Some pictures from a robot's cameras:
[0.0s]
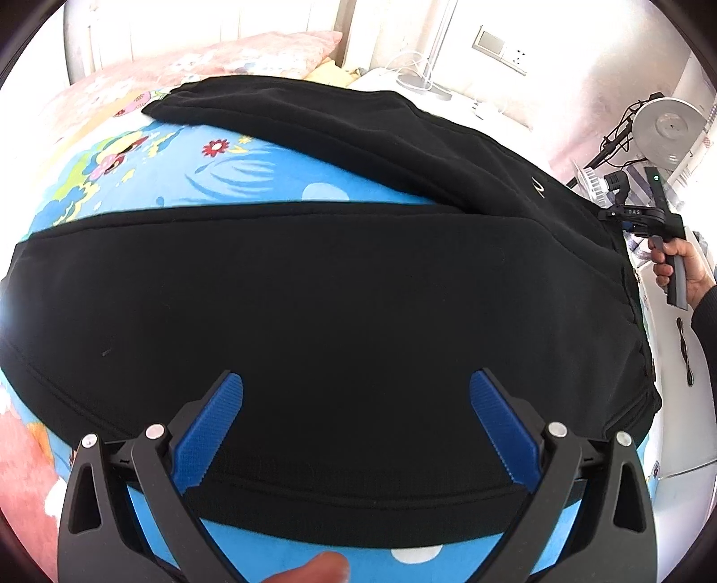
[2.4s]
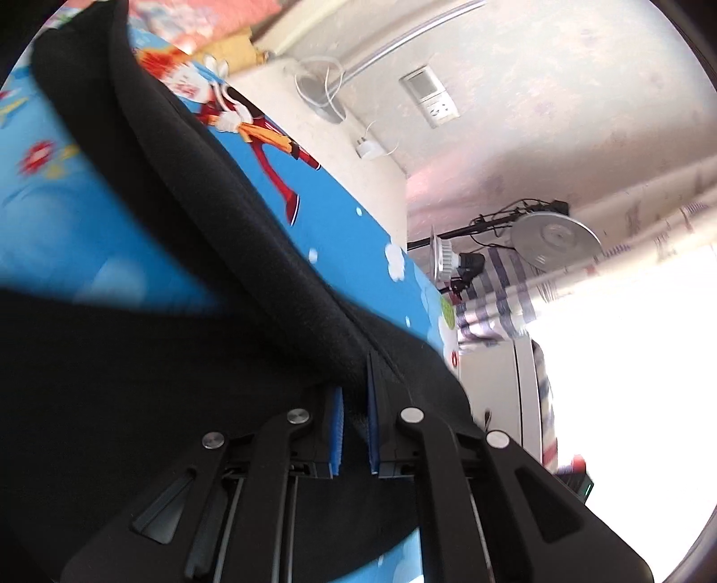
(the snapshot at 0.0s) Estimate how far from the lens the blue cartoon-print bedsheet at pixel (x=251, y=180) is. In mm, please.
223
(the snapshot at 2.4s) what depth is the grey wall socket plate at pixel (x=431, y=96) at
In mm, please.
562
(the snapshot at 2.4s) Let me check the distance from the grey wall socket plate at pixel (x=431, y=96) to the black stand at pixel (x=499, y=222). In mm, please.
399
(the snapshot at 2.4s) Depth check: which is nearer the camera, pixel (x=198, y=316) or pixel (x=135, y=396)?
pixel (x=135, y=396)
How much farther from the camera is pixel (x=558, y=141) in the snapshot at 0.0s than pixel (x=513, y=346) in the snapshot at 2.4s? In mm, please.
86
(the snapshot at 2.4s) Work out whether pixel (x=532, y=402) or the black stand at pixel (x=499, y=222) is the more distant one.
black stand at pixel (x=499, y=222)
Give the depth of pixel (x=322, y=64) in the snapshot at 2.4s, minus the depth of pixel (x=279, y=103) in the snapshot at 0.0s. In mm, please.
250
